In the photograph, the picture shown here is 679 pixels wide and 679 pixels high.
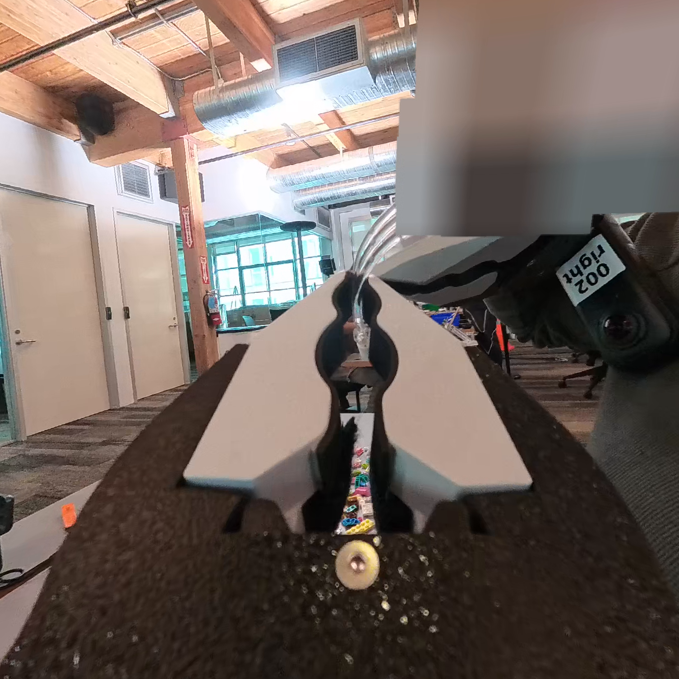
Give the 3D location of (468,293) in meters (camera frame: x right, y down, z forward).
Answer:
(0.080, -0.029, 0.217)

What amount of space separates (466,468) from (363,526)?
471mm

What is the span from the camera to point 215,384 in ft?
0.280

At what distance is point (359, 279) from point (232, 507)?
0.085m

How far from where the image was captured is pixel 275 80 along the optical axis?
2.673 m

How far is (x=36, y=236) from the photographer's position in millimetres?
3722

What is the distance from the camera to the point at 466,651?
45 millimetres

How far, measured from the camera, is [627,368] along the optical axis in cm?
20.4

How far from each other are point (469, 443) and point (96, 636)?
6.1 cm

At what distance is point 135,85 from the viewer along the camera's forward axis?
3191mm

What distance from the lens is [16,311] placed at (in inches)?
140.46

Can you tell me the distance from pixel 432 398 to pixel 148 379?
547.4 centimetres

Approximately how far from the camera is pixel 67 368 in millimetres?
3998

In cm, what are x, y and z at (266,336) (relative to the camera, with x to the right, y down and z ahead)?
(-1.9, -0.1, 10.0)

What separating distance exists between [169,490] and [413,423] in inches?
1.82

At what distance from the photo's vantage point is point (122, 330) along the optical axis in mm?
4533

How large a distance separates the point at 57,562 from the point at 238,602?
0.030 metres

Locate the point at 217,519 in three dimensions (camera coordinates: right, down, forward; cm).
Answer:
(-1.9, 2.8, 6.2)
